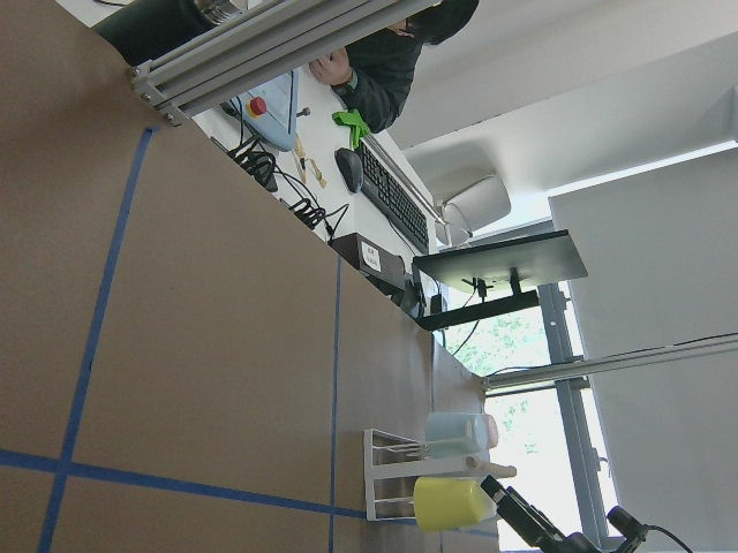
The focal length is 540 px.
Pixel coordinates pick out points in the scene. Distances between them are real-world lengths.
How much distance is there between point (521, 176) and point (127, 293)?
248.1cm

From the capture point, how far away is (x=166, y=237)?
560 mm

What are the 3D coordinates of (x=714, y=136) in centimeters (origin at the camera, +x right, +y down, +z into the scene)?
(159.9, -66.5, 247.6)

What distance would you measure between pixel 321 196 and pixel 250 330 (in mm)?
531

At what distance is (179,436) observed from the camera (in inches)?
20.29

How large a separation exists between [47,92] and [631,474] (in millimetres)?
2478

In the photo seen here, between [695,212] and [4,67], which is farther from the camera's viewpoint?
[695,212]

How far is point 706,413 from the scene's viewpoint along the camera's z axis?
220.4cm

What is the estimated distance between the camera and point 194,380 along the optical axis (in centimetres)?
54.9

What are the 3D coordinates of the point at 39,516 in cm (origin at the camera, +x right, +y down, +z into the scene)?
(-23.8, 17.1, 38.4)

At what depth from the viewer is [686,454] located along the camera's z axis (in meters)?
2.194

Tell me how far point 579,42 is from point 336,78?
58.72 inches

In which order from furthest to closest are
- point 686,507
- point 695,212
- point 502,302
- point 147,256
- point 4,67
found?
point 695,212 → point 686,507 → point 502,302 → point 147,256 → point 4,67

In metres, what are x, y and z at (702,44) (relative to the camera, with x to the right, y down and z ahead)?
(1.253, -0.887, 2.004)

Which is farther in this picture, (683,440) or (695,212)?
(695,212)

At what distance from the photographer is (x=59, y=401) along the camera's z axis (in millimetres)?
417

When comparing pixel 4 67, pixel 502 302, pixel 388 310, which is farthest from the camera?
pixel 502 302

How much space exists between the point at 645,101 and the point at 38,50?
7.803 ft

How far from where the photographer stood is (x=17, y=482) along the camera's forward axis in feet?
1.234

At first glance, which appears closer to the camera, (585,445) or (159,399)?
(159,399)

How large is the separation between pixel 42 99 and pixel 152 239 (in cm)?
15.4

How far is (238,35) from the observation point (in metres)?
0.500

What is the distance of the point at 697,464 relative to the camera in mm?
2168
